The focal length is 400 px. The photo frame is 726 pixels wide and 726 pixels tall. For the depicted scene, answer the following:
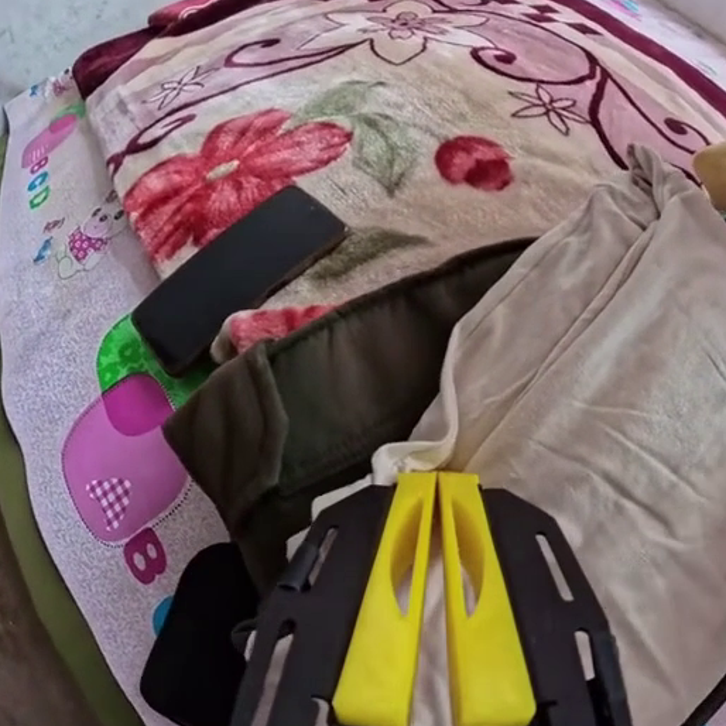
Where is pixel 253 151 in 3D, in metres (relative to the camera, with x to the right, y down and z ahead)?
(-0.090, -0.174, 0.305)

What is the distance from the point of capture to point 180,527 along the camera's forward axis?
21.3cm

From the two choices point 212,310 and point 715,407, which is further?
point 212,310

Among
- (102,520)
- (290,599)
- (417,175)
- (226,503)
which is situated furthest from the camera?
(417,175)

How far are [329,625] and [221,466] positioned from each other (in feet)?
0.30

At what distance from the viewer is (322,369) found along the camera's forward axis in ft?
0.46

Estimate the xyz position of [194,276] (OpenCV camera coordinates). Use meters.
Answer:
(-0.109, -0.060, 0.252)

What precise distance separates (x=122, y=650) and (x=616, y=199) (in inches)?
13.75

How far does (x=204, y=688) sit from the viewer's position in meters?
0.15

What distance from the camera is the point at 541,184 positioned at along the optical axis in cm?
27.6

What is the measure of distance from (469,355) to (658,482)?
0.07 metres

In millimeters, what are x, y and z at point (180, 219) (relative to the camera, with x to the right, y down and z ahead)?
(-131, -109, 273)

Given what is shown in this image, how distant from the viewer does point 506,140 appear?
0.30 m

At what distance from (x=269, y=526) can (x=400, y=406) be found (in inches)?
2.53

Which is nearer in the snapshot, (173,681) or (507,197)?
(173,681)

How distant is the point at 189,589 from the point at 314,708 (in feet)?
0.56

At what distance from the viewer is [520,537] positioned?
0.08m

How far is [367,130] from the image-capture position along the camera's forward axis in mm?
310

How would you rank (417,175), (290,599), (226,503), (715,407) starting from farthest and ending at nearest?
1. (417,175)
2. (226,503)
3. (715,407)
4. (290,599)

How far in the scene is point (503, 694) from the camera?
0.05 meters

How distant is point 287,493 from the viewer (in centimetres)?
13.2

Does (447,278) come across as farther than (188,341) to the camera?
No

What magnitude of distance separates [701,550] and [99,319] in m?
0.37
